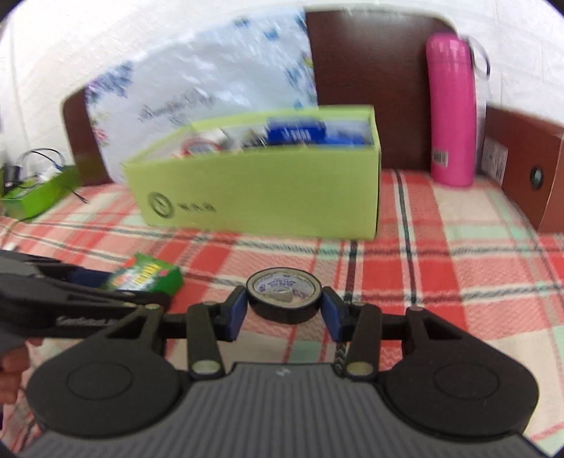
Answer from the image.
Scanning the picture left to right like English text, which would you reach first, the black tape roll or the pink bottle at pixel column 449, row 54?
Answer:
the black tape roll
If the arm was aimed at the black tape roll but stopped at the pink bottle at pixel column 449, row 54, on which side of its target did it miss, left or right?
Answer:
right
